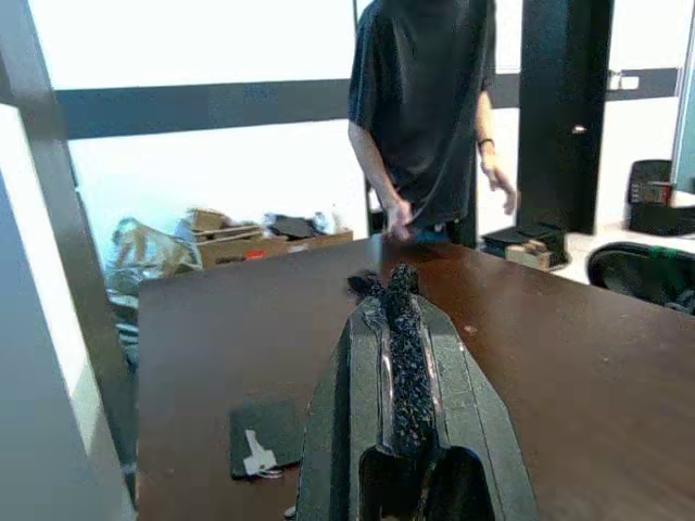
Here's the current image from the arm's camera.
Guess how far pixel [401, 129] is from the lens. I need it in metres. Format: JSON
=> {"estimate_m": 1.019}
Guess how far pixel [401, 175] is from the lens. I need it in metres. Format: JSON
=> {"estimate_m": 1.076}
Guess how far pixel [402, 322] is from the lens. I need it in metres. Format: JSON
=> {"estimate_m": 0.092}
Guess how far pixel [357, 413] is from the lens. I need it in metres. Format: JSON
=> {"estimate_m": 0.073}
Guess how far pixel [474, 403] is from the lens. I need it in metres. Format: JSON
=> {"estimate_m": 0.075}
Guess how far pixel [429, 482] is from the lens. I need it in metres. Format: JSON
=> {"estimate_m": 0.070}
